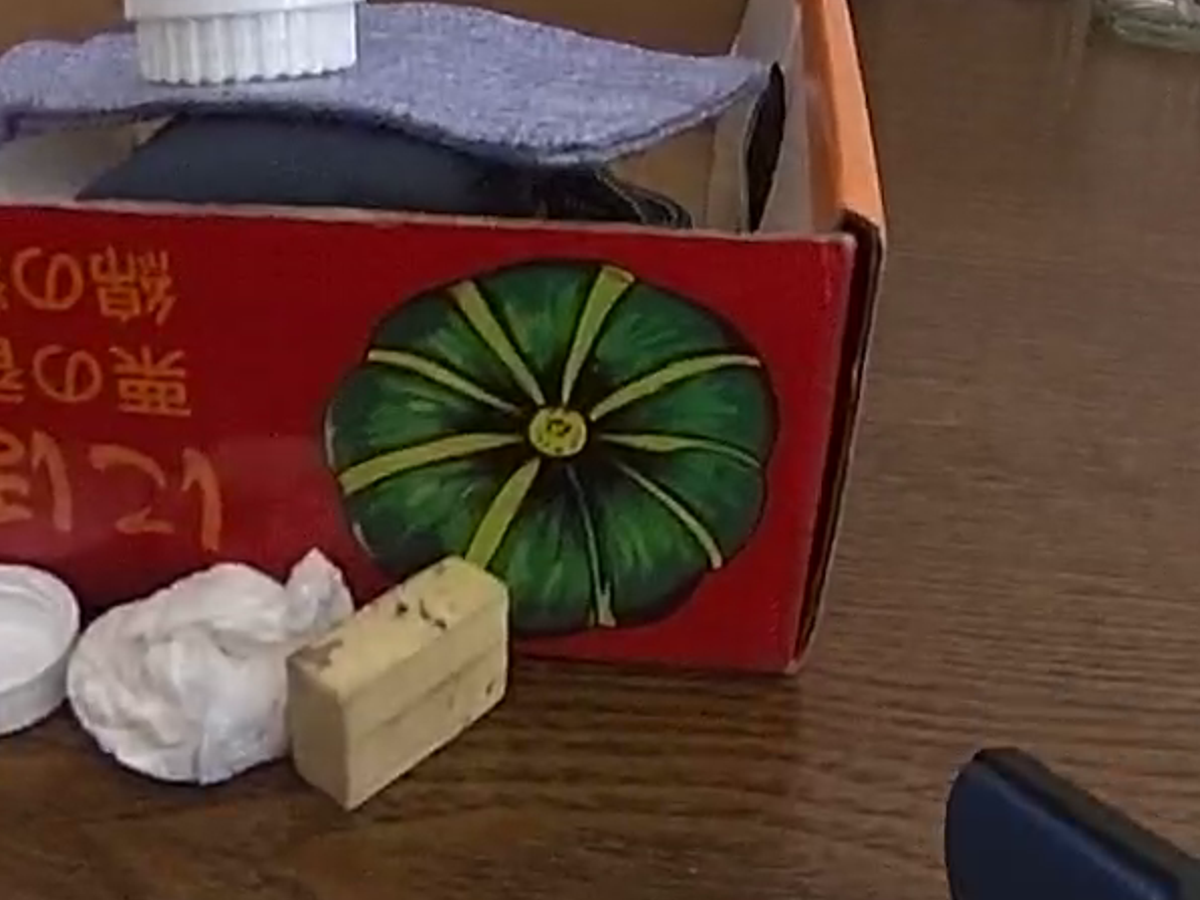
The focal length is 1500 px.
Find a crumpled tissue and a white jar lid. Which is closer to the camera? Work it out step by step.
Crumpled tissue: pixel (200, 671), depth ~ 19.6 cm
White jar lid: pixel (248, 21), depth ~ 23.8 cm
Compare the depths: 19.6 < 23.8
Closer: crumpled tissue
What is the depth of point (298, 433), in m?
0.204
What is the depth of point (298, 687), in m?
0.189
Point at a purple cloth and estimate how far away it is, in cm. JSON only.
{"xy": [385, 85], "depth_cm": 23.8}
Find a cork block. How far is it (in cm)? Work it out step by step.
Pixel: (397, 683)
Opposite edges: (290, 756), (508, 604)
Size in pixels = sqrt((508 - 290)**2 + (756 - 604)**2) = 266 px
Real size ~ 3.6 cm
Depth = focal length * real size / size in pixels = 1500 * 3.6 / 266 = 20.3 cm
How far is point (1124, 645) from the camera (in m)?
0.221
